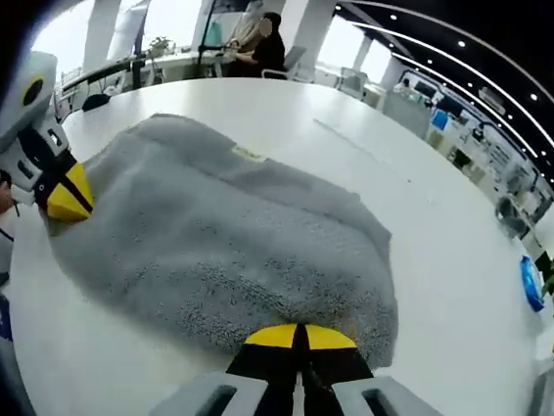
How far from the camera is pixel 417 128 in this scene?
1.17 m

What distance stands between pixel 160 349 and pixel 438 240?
1.048 feet

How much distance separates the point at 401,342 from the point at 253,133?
1.022 feet

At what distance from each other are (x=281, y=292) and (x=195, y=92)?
20.15 inches

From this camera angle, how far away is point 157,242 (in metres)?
0.13

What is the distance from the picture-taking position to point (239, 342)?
0.304 feet

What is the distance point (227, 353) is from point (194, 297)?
0.04 metres

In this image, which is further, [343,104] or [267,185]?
[343,104]

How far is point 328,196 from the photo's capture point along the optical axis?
0.19m

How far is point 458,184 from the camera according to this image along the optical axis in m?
0.43

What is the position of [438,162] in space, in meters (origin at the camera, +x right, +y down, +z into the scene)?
(0.511, -0.160, 0.507)

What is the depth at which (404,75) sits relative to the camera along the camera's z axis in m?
3.96

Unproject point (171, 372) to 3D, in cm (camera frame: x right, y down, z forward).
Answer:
(-6.4, 9.1, 7.9)

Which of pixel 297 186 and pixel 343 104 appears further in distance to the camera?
pixel 343 104

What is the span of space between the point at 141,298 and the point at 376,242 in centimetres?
18.1

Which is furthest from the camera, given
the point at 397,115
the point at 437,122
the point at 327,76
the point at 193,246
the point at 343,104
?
the point at 327,76

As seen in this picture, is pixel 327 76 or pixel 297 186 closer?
pixel 297 186

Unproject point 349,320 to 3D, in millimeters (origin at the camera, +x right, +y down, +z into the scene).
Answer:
(41, 65, 102)

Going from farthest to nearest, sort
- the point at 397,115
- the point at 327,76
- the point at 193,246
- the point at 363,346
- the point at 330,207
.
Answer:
the point at 327,76 → the point at 397,115 → the point at 330,207 → the point at 193,246 → the point at 363,346

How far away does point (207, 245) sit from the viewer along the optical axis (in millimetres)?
129

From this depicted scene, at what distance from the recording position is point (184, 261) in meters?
0.12

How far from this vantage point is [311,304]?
10.6 cm

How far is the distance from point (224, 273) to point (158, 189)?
98 millimetres
